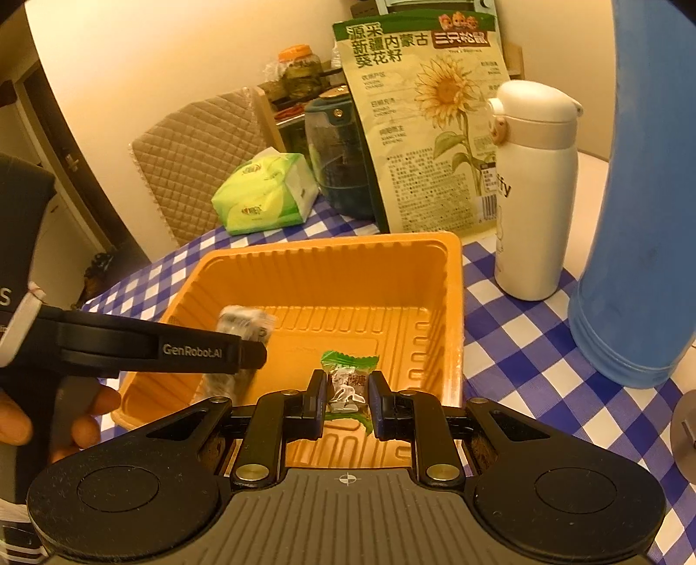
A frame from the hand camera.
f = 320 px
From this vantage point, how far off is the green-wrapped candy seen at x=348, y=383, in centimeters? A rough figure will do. 13
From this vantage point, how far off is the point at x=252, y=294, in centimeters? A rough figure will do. 35
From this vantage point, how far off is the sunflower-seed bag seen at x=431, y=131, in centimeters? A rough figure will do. 28
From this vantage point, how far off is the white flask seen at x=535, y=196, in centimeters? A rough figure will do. 19
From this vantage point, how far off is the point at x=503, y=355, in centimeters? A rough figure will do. 24
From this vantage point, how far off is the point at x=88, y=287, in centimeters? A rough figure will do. 209
